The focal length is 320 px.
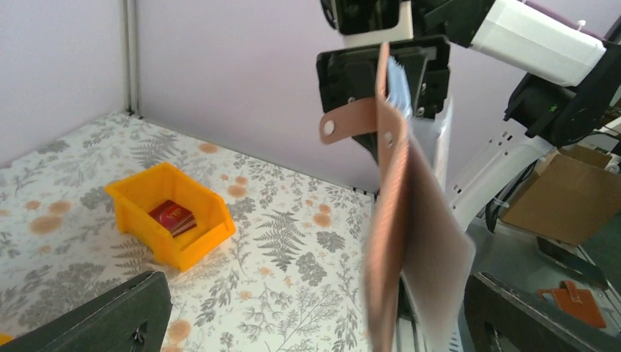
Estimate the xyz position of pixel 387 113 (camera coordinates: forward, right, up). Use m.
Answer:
(0.135, 0.032, 0.026)

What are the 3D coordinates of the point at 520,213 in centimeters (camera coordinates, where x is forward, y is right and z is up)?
(84.4, 56.0, -10.4)

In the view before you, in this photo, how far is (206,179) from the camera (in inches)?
27.39

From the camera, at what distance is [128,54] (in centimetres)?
78.3

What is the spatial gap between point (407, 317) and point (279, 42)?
2.072ft

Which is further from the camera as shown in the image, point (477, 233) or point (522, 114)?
point (477, 233)

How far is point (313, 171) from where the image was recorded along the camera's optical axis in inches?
35.36

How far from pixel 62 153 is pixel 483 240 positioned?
970 mm

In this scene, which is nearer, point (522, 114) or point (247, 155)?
point (522, 114)

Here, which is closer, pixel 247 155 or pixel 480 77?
pixel 480 77

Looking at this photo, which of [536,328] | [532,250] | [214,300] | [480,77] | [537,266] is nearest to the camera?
[536,328]

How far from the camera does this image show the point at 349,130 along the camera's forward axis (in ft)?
0.68

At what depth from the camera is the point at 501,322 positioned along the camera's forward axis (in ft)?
0.25

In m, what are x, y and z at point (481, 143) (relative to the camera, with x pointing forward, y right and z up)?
(0.781, 0.420, 0.078)

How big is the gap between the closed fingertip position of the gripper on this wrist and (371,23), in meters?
0.19

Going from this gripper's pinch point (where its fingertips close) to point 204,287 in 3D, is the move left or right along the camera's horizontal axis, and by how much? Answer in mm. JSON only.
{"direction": "left", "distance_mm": 168}

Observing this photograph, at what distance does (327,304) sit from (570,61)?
18.31 inches

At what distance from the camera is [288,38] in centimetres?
72.7

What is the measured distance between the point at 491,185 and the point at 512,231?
494 mm

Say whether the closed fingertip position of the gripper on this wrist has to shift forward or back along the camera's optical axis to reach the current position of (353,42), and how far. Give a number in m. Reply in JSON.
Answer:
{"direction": "forward", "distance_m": 0.140}

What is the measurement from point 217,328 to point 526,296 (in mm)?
455

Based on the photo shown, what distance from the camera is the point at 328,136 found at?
0.694 ft

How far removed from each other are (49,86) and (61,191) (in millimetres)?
219

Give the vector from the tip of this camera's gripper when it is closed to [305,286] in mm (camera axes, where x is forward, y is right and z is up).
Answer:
(447, -12, -156)

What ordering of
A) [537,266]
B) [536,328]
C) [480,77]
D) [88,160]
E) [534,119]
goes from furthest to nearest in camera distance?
[537,266] → [480,77] → [88,160] → [534,119] → [536,328]

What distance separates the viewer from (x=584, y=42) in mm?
342

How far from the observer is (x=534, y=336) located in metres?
0.07
